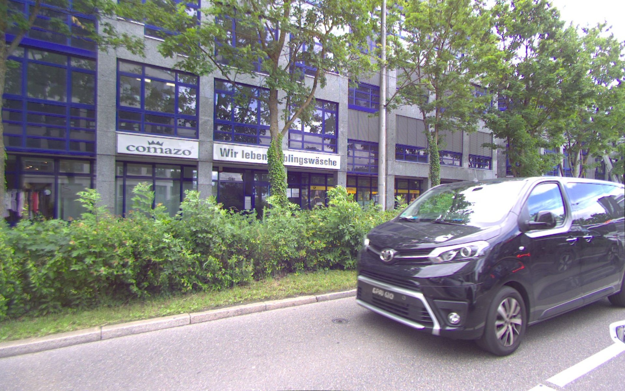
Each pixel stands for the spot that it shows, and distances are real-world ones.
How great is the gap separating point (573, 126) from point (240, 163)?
76.8 feet

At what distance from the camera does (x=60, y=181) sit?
14.6 metres

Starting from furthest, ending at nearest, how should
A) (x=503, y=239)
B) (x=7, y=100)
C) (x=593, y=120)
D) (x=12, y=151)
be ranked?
(x=593, y=120)
(x=12, y=151)
(x=7, y=100)
(x=503, y=239)

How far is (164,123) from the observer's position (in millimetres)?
13590

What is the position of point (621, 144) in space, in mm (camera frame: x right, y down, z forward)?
(33718, -5649, 35266)

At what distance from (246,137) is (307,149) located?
330 cm

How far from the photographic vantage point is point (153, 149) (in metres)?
13.1

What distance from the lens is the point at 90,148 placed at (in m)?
12.7

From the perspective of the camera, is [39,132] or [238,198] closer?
[39,132]

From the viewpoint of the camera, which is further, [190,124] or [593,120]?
[593,120]

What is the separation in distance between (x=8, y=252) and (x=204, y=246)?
2307 mm

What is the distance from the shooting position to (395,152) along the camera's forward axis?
809 inches

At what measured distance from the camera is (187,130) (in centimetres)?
1409

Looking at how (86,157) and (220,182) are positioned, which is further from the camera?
(220,182)

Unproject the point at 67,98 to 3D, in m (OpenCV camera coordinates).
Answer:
(-9.49, -3.64, 12.27)

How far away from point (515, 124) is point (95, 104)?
20.4 metres

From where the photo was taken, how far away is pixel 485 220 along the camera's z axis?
13.2ft

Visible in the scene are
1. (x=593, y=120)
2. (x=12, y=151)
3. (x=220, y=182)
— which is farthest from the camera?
(x=593, y=120)

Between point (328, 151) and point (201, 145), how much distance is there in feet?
22.3

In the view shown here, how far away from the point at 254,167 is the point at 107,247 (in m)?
14.2

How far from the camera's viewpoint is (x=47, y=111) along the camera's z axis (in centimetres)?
1198

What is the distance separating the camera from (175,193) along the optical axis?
54.2 ft

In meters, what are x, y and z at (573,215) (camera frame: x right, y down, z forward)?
(3.05, 0.20, 3.77)
